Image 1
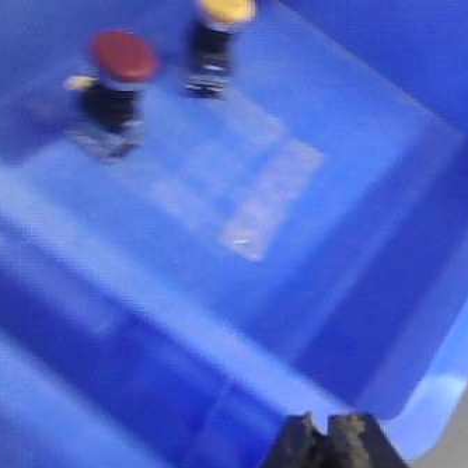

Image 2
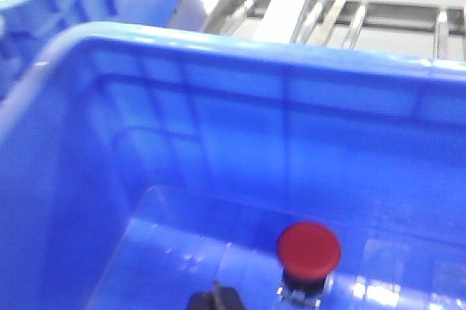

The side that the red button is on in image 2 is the right.
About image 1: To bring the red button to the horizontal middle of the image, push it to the right.
